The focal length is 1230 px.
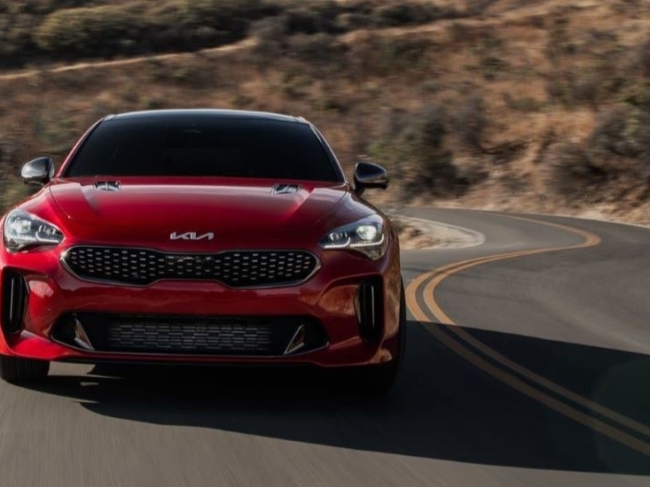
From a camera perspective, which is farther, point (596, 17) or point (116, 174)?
point (596, 17)

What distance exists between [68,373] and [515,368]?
297 centimetres

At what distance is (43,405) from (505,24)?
2452 inches

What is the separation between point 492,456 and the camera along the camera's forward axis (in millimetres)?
5566

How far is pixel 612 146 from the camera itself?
43178mm

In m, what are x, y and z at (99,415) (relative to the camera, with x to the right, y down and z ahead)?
(-1.11, 0.85, 6.04)

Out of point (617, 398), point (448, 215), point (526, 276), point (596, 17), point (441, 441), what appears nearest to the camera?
point (441, 441)

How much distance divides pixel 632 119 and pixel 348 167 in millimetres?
10395

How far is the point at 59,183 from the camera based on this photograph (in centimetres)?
708

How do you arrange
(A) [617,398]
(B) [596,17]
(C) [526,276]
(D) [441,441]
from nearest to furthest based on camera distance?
1. (D) [441,441]
2. (A) [617,398]
3. (C) [526,276]
4. (B) [596,17]

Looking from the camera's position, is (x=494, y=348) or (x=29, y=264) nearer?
(x=29, y=264)

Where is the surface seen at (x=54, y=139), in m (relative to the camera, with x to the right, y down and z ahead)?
(-6.66, -2.57, 30.07)

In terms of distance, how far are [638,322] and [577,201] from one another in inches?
1219

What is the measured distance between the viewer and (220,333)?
596 centimetres

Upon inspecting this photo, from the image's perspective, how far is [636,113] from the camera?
140 feet

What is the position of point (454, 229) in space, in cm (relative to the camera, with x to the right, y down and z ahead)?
(324, -34, 3085)

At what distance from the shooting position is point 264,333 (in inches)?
236

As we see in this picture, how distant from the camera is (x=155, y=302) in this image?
585 cm

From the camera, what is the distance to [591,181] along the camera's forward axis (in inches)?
1682

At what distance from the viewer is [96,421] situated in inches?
233

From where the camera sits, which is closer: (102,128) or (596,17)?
(102,128)

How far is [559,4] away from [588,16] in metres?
4.60

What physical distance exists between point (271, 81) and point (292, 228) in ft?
170
